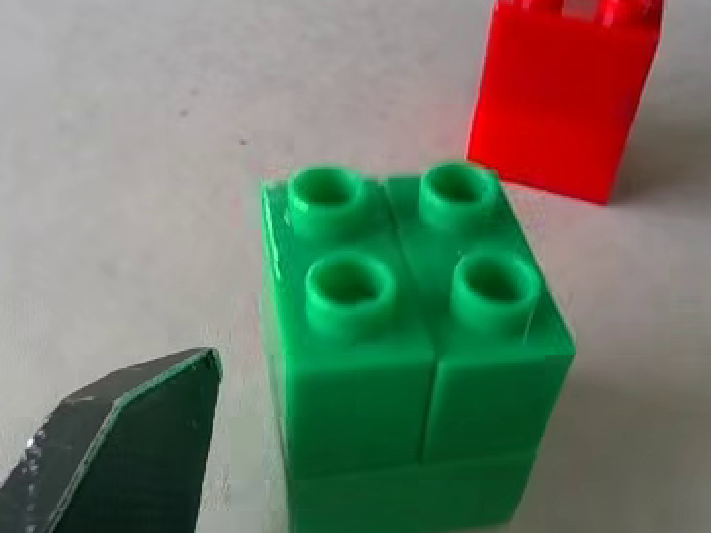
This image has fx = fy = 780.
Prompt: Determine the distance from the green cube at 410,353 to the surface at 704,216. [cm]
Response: 10.4

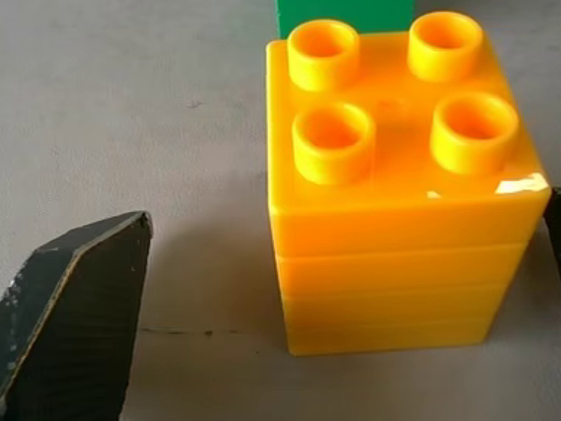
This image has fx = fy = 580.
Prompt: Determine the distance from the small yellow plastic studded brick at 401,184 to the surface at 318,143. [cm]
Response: 1.1

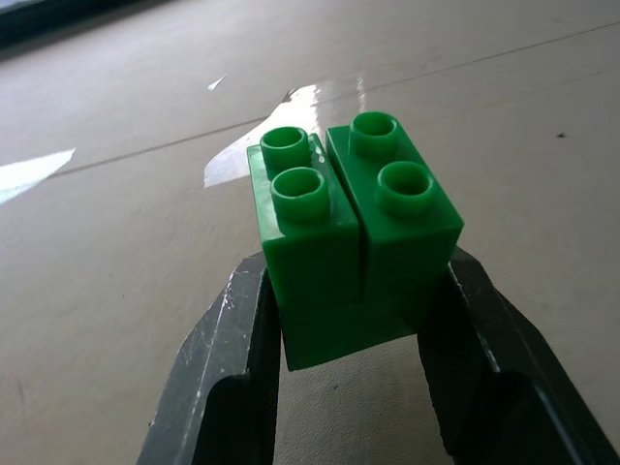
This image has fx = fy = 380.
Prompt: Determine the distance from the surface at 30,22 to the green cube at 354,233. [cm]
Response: 40.4

